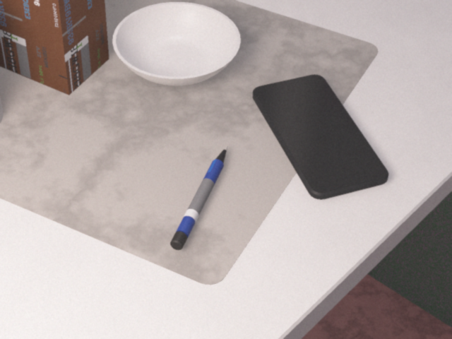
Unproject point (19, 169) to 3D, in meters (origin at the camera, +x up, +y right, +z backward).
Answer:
(0.000, -0.178, -0.859)

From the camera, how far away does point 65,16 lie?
0.876 metres

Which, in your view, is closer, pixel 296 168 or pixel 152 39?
pixel 296 168

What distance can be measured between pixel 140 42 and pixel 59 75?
0.097 meters

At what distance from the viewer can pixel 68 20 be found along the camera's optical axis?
2.897 feet

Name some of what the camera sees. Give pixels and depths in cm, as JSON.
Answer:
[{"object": "bowl", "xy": [176, 42], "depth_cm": 98.7}]

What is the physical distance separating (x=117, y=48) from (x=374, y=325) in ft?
3.743

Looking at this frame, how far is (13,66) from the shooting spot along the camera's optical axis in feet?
3.109

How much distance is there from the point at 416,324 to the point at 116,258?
4.094ft

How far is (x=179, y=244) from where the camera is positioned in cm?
78.9

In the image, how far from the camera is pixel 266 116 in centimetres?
90.5

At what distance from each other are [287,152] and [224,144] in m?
0.058

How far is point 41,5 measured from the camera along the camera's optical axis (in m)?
0.872

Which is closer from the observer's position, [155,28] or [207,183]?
[207,183]

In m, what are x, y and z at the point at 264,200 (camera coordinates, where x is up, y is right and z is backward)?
(-0.026, 0.032, -0.839)

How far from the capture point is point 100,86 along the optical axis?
0.942 m

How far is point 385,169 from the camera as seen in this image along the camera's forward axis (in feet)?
2.813

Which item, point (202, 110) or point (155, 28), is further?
point (155, 28)
